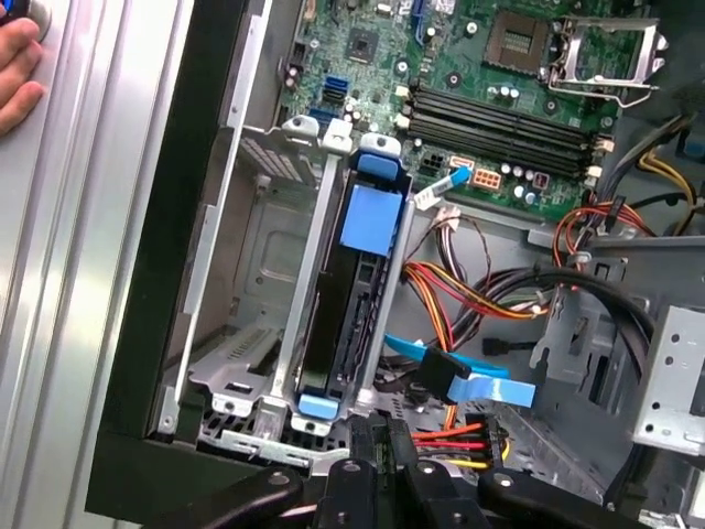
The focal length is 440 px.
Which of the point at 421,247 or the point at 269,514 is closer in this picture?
the point at 269,514

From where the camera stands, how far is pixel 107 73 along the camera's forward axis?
1.100 feet

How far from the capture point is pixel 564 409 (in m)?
0.302

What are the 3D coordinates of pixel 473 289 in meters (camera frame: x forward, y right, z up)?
(0.276, 0.076, -0.012)

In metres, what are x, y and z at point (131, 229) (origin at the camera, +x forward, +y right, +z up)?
(0.342, -0.174, 0.032)

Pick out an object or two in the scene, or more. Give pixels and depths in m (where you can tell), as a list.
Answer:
- disk (355, 291): 0.190 m
- motherboard (496, 99): 0.322 m
- flat blue data cable (474, 380)

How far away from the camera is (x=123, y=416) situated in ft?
0.562

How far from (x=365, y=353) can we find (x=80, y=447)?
0.294 metres

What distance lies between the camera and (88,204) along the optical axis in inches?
13.40

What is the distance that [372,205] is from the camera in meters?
0.184

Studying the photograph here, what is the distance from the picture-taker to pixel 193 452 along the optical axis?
0.570 ft

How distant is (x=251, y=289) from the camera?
0.340 meters

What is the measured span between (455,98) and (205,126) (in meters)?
0.210

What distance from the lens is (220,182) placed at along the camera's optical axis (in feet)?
0.571

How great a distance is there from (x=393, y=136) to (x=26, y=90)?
0.911ft

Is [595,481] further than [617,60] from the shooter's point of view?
No

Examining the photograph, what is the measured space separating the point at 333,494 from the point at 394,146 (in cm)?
13.5

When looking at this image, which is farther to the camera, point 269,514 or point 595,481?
point 595,481
